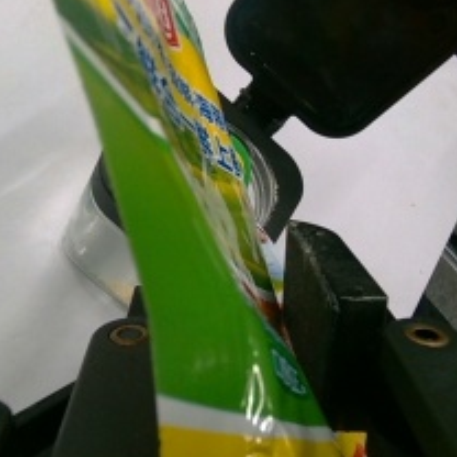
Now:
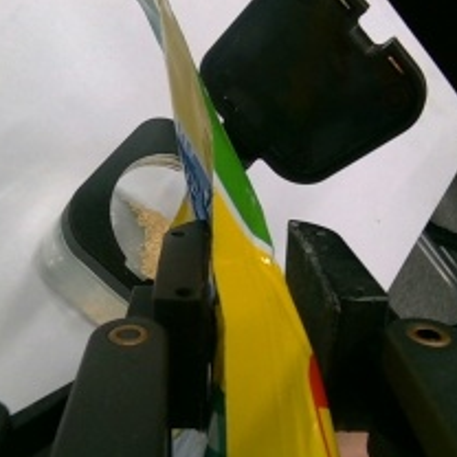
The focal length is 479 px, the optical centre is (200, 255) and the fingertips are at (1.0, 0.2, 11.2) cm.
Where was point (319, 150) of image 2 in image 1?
[355, 97]
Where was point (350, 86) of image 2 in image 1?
[385, 32]
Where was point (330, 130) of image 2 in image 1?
[368, 71]
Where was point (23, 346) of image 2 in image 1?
[53, 332]
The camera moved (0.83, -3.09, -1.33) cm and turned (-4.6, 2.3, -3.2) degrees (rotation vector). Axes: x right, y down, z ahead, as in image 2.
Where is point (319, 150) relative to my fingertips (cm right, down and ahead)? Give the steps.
Same point in image 1: (355, 97)
Lens distortion: small
Corrected for the turn = (355, 97) rotated by (4.6, -2.3, 3.2) degrees = (348, 64)
Parallax in y = 64 - 150 = -86 px
Pixels from centre = 64 - 255 = -191 px
Depth = (focal length * move down - pixels from centre * move ahead) / parallax = (479 * (-3.09) - (-191) * (-1.33)) / (-86) = (-1480.11 - 254.03) / (-86) = -1734.14 / (-86) = 20.2 cm
Right of the camera = (x - centre x) * depth / focal length = (319 - 200) * 20.2 / 479 = 5.0 cm
Down from the camera = (y - centre y) * depth / focal length = (150 - 255) * 20.2 / 479 = -4.4 cm
Offset = (right, down, depth) - fingertips = (5.0, -4.4, 20.2) - (1.0, 0.2, 11.2) = (4.0, -4.6, 9.0) cm
Would the fingertips close on that exact spot? no
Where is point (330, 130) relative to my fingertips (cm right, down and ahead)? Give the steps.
Same point in image 1: (368, 71)
Lens distortion: small
Corrected for the turn = (368, 71) rotated by (4.6, -2.3, 3.2) degrees = (363, 38)
Parallax in y = 38 - 130 = -92 px
Pixels from centre = 38 - 255 = -217 px
Depth = (focal length * move down - pixels from centre * move ahead) / parallax = (479 * (-3.09) - (-217) * (-1.33)) / (-92) = (-1480.11 - 288.61) / (-92) = -1768.72 / (-92) = 19.2 cm
Right of the camera = (x - centre x) * depth / focal length = (330 - 200) * 19.2 / 479 = 5.2 cm
Down from the camera = (y - centre y) * depth / focal length = (130 - 255) * 19.2 / 479 = -5.0 cm
Offset = (right, down, depth) - fingertips = (5.2, -5.0, 19.2) - (1.0, 0.2, 11.2) = (4.2, -5.2, 8.0) cm
Would the fingertips close on that exact spot? no
